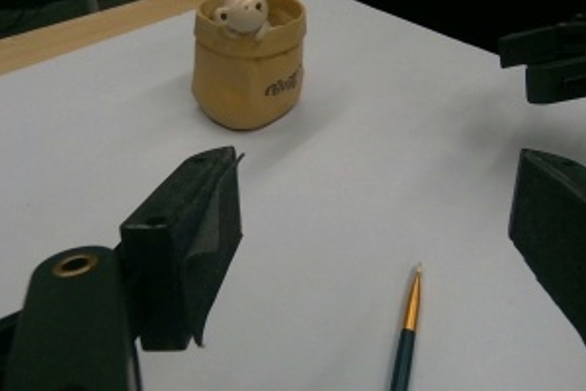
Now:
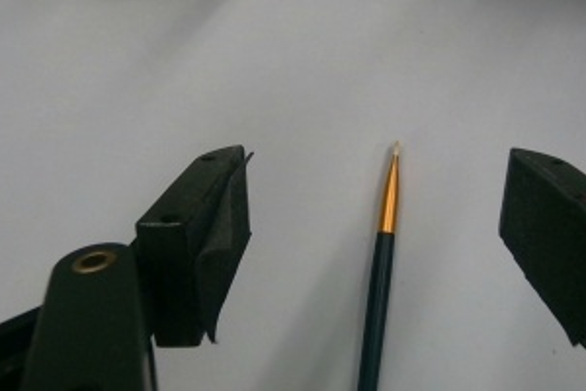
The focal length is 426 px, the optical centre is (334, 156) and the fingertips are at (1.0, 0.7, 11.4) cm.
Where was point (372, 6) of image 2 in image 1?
[405, 165]
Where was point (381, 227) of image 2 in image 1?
[405, 326]
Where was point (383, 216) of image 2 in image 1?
[407, 317]
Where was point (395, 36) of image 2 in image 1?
[421, 187]
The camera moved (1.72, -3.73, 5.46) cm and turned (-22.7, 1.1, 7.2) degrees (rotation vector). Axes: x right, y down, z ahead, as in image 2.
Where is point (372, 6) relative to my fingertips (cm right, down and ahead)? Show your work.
Match in image 1: (405, 165)
Lens distortion: small
With the camera's turn undone = (405, 165) rotated by (22.7, -1.1, -7.2) degrees = (391, -21)
Shift in y = -21 - 6 = -27 px
Pixels from centre = -21 - 156 = -177 px
Depth = (focal length · move down - pixels from centre · move ahead) / shift = (426 · (-3.73) - (-177) · 5.46) / (-27) = (-1588.98 - (-966.42)) / (-27) = -622.56 / (-27) = 23.1 cm
Right of the camera = (x - centre x) · depth / focal length = (372 - 334) · 23.1 / 426 = 2.1 cm
Down from the camera = (y - centre y) · depth / focal length = (6 - 156) · 23.1 / 426 = -8.1 cm
From the fingertips = (right, down, depth) - fingertips = (2.1, -8.1, 23.1) - (1.0, 0.7, 11.4) = (1.1, -8.8, 11.7) cm
Would the fingertips close on that exact spot? no
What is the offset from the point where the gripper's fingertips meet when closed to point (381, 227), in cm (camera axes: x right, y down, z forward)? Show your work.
Match in image 1: (405, 326)
Lens distortion: small
With the camera's turn undone = (405, 326) rotated by (22.7, -1.1, -7.2) degrees = (401, 140)
Shift in y = 140 - 227 = -87 px
Pixels from centre = 140 - 156 = -16 px
Depth = (focal length · move down - pixels from centre · move ahead) / shift = (426 · (-3.73) - (-16) · 5.46) / (-87) = (-1588.98 - (-87.36)) / (-87) = -1501.62 / (-87) = 17.3 cm
Right of the camera = (x - centre x) · depth / focal length = (381 - 334) · 17.3 / 426 = 1.9 cm
Down from the camera = (y - centre y) · depth / focal length = (227 - 156) · 17.3 / 426 = 2.9 cm
From the fingertips = (right, down, depth) - fingertips = (1.9, 2.9, 17.3) - (1.0, 0.7, 11.4) = (0.9, 2.2, 5.9) cm
Would the fingertips close on that exact spot? no
